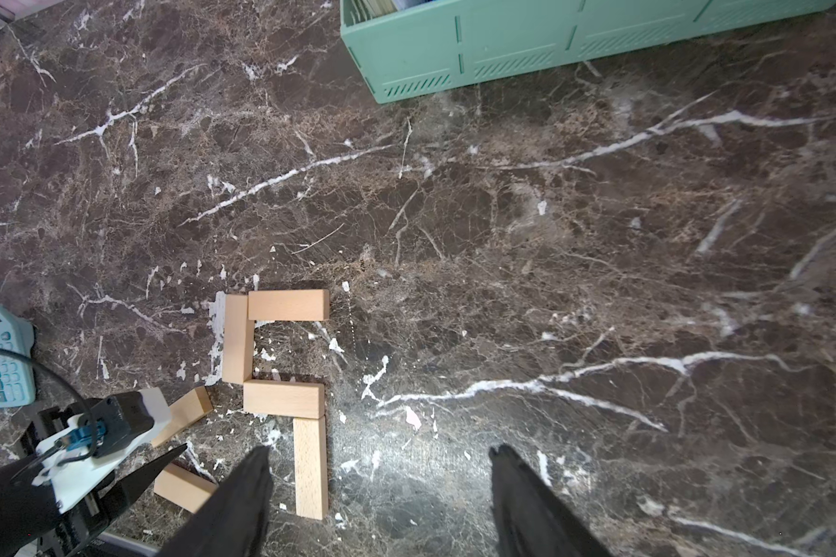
the top bar @ column 287, row 303 separation from fingertips (inches): 10.0
